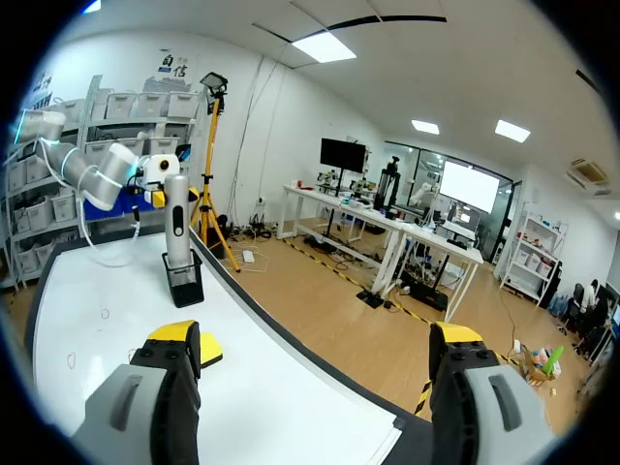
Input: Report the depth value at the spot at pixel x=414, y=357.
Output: Its depth is about 46.9 in.
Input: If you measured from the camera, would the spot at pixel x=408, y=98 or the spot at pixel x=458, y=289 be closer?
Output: Going with the spot at pixel x=458, y=289.
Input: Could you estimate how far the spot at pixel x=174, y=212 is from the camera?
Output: Its depth is about 11.7 in.
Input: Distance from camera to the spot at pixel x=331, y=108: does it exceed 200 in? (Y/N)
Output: N
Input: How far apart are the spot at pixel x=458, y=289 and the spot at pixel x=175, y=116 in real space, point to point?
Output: Just about 123.3 in.
